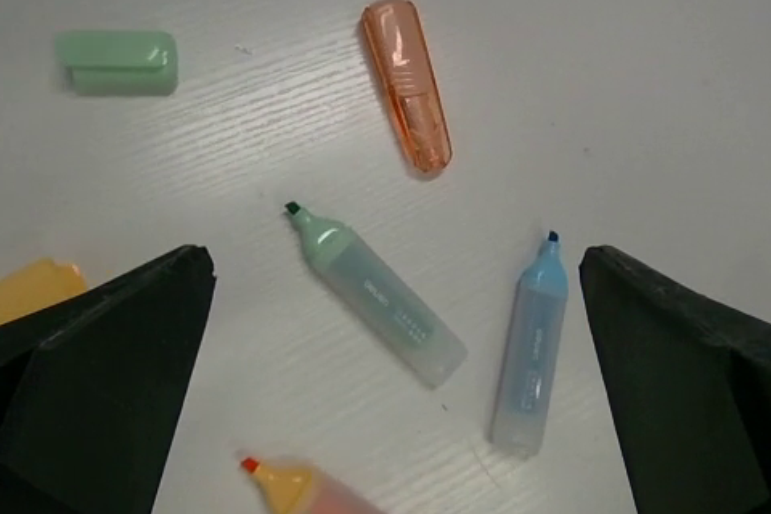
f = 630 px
Tell me whether the jaws would still fall short of the green marker at (338, 252) once pushed 1 in along their axis. Return a boolean.
true
Is the gripper currently to the right of the orange marker at (323, 513), so that it must move left? Return a boolean.
true
Where does the green marker at (338, 252) sit laterally compared with the fingertips?
1 in to the left, more or less.
What's the camera depth reading for the orange marker at (323, 513)?
Its depth is about 10 in.
